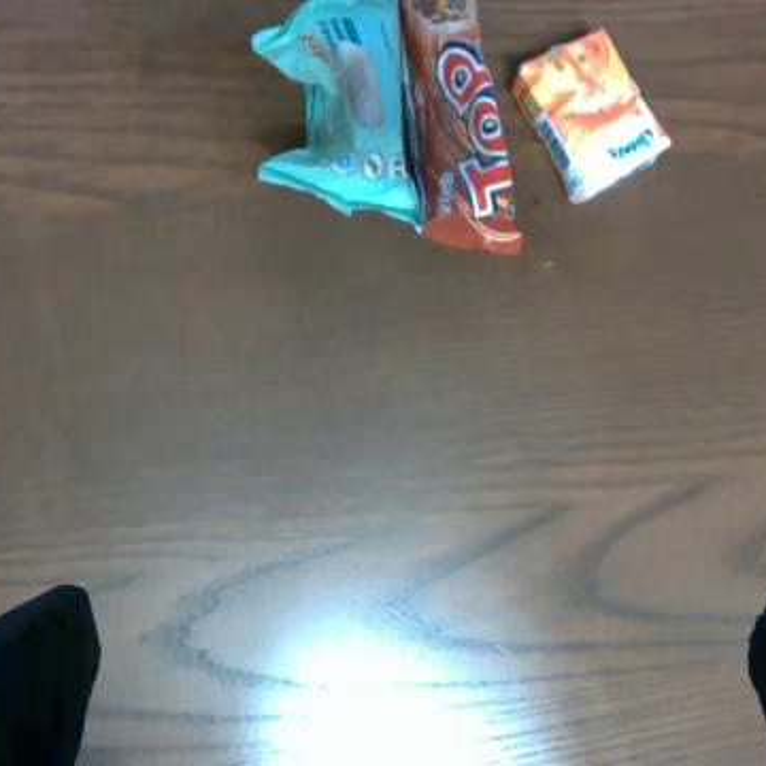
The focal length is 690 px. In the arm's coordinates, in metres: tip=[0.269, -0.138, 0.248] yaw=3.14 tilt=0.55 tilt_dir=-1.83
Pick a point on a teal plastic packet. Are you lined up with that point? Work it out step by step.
Teal plastic packet: pixel (332, 50)
Spot straight below the gripper: (339, 487)
Offset right in the image ≈ -0.008 m
Offset up in the image ≈ 0.203 m
Image right, in the arm's axes = (cos(yaw), sin(yaw)) = (cos(3.14), sin(3.14)) = (-1.000, 0.002)
Image up, in the arm's axes = (-sin(yaw), cos(yaw)) = (-0.002, -1.000)
Move = offset right × image right + offset up × image up = -0.008 × (-1.000, 0.002) + 0.203 × (-0.002, -1.000) = (0.008, -0.203) m
Target = tip + move = (0.269, -0.138) + (0.008, -0.203) = (0.277, -0.341) m
Distance to move = √(0.008² + (-0.203)²) = 0.203 m
Lined up (within 0.02 m)? 0.203 ≥ 0.02, so no
